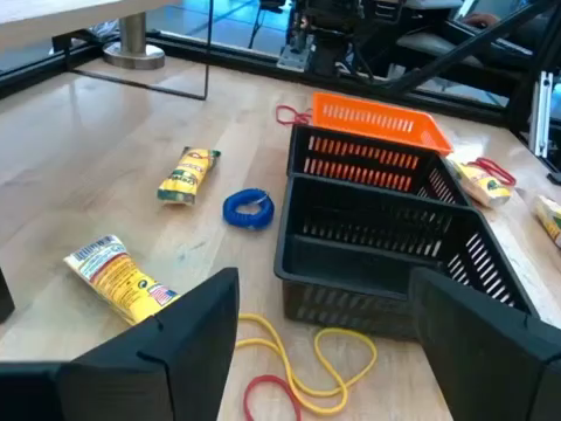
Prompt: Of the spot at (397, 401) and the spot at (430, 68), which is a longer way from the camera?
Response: The spot at (430, 68).

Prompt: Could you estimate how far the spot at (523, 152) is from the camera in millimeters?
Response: 593 mm.

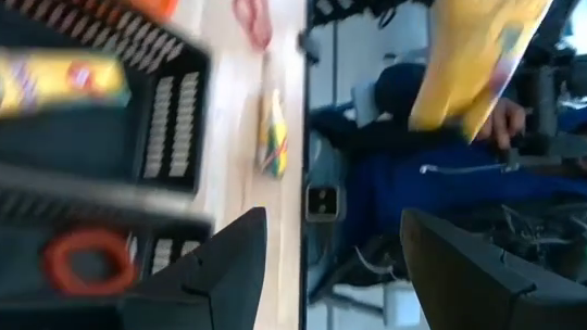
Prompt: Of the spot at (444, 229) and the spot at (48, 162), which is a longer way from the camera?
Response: The spot at (48, 162).

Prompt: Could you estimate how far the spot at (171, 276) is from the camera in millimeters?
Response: 65 mm.

